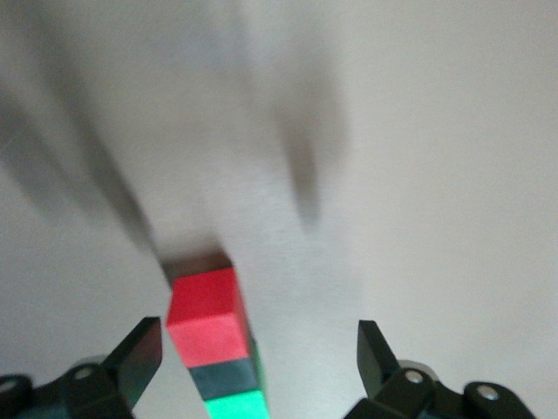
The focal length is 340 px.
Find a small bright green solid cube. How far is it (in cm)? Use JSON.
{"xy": [247, 405], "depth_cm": 17.8}
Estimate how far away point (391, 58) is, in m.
0.14
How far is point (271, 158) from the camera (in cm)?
15.4
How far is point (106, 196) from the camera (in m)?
0.15
